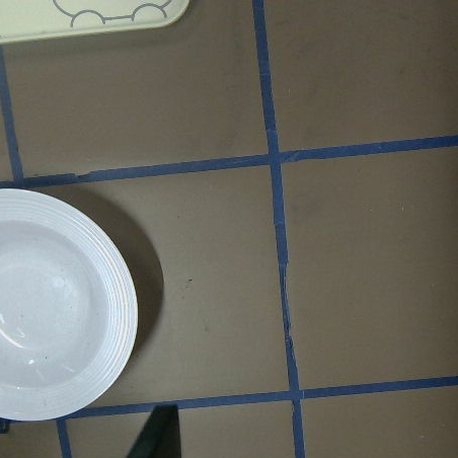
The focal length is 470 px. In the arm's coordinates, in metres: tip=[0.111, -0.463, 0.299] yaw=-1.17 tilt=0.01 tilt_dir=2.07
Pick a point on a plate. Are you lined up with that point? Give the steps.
Plate: at (47, 296)
Spot straight below the gripper: (302, 273)
Error right in the picture ≈ -0.252 m
Error up in the picture ≈ -0.019 m
Picture right, in the arm's axes = (cos(yaw), sin(yaw)) = (cos(-1.17), sin(-1.17)) = (0.390, -0.921)
Picture up, in the arm's axes = (-sin(yaw), cos(yaw)) = (0.921, 0.390)
Move = error right × picture right + error up × picture up = -0.252 × (0.390, -0.921) + (-0.019) × (0.921, 0.390) = (-0.116, 0.225) m
Goal = tip + move = (0.111, -0.463) + (-0.116, 0.225) = (-0.005, -0.238) m
Distance to move = √((-0.116)² + 0.225²) = 0.253 m
Lined up (within 0.02 m)? 0.253 ≥ 0.02, so no
